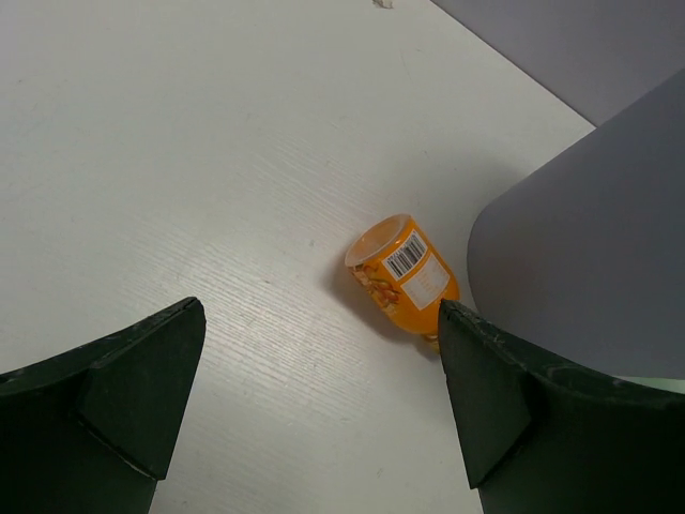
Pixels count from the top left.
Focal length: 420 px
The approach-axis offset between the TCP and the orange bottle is 112 mm.
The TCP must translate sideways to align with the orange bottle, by 47 mm to the right.
